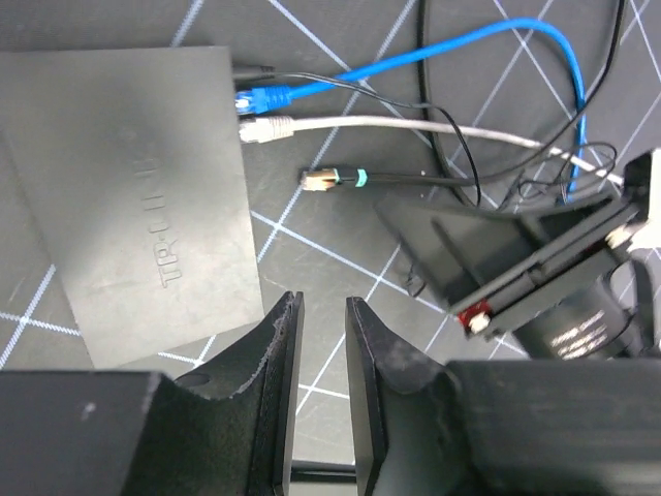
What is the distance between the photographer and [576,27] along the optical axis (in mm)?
336

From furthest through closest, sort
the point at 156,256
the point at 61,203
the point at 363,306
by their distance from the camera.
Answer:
the point at 156,256 > the point at 61,203 > the point at 363,306

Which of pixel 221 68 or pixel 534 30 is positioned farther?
pixel 534 30

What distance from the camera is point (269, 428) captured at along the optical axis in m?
0.07

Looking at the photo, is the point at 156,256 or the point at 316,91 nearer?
the point at 156,256

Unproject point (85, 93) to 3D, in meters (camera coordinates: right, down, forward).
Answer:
(-0.107, -0.068, 0.174)

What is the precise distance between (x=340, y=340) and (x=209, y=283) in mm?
140

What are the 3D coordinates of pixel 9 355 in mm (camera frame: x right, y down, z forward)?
(-176, 58, 219)

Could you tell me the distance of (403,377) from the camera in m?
0.07

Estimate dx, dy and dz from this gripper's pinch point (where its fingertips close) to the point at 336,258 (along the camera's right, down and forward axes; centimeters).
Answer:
(0.7, -1.2, 15.3)

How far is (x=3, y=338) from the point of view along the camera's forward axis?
0.21 metres

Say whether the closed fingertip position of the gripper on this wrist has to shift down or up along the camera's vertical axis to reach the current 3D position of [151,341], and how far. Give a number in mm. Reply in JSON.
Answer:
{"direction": "down", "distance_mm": 33}

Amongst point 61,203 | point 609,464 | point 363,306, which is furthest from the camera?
point 61,203

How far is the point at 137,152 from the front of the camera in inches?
7.51

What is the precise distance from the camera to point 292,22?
0.23 meters

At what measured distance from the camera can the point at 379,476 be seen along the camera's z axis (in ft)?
0.24

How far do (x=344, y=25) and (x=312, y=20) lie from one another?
0.070ft

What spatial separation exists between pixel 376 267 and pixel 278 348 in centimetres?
23.7

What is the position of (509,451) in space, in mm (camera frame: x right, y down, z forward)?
(13, 15, 30)

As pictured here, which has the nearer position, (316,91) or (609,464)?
(609,464)

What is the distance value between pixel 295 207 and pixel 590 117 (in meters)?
0.31

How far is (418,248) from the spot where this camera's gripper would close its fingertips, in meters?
0.10

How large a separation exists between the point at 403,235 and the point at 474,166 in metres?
0.13

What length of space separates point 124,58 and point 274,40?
84mm

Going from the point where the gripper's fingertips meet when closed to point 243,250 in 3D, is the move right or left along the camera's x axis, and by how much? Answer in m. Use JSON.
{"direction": "left", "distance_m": 0.048}

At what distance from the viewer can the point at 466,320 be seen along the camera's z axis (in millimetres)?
225

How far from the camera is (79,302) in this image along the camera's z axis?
20.2 cm
